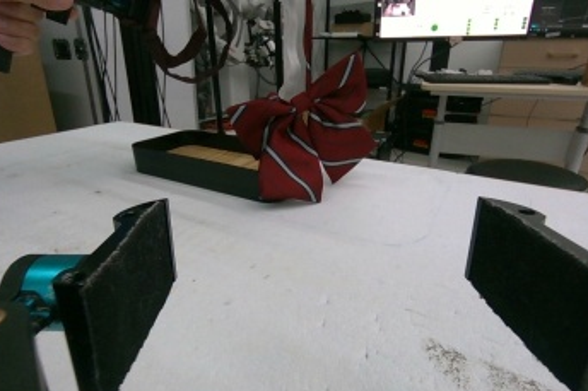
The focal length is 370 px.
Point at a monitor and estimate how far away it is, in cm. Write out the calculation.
Location: (414, 19)
Opposite edges: (380, 19), (529, 19)
Apparent span = 529 - 380 = 149 px
True span ≈ 56.7 cm
Depth = focal length × true span / apparent span = 370 × 56.7 / 149 = 140.8 cm
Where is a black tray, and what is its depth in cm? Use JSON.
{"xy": [229, 180], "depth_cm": 35.0}
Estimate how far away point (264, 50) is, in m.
2.999
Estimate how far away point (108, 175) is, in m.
0.412
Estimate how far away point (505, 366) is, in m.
0.167
